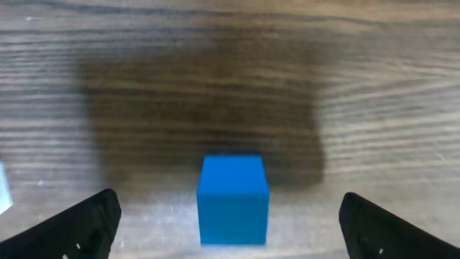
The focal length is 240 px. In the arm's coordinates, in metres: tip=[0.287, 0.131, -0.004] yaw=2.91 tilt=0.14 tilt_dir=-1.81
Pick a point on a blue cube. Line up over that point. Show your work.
Blue cube: at (233, 194)
Going straight down, the gripper lands at: (229, 204)
Offset right in the image ≈ 0.001 m
Offset up in the image ≈ 0.015 m
Image right, in the arm's axes = (cos(yaw), sin(yaw)) = (cos(2.91), sin(2.91)) = (-0.973, 0.230)
Image up, in the arm's axes = (-sin(yaw), cos(yaw)) = (-0.230, -0.973)
Move = offset right * image right + offset up * image up = 0.001 * (-0.973, 0.230) + 0.015 * (-0.230, -0.973) = (-0.004, -0.014) m
New position = tip + move = (0.287, 0.131) + (-0.004, -0.014) = (0.283, 0.117) m
Length of the move = sqrt((-0.004)^2 + (-0.014)^2) = 0.015 m
Lined up to begin with (within 0.02 m)? 0.015 < 0.02, so yes
